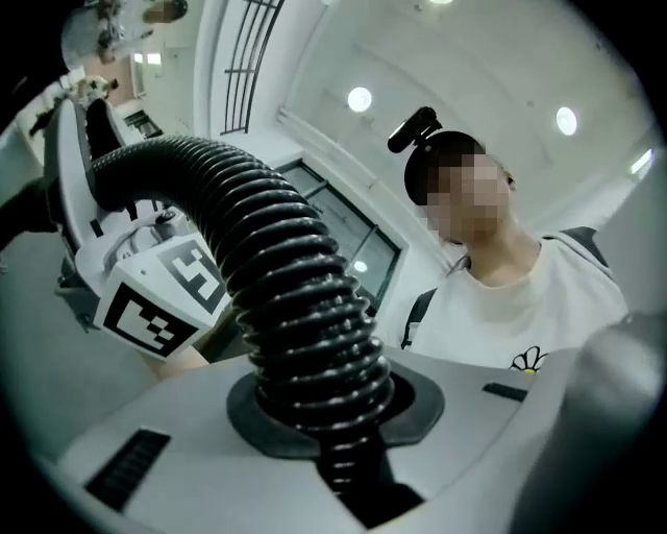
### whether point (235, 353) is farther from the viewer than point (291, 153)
nope

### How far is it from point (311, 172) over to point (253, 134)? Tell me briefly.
About 1.67 m apart.

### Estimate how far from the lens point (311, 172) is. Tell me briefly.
That's 3.66 m.

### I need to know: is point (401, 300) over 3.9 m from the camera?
nope

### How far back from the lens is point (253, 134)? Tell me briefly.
2.81 m, roughly.

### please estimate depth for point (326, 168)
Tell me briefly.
Roughly 3.40 m.

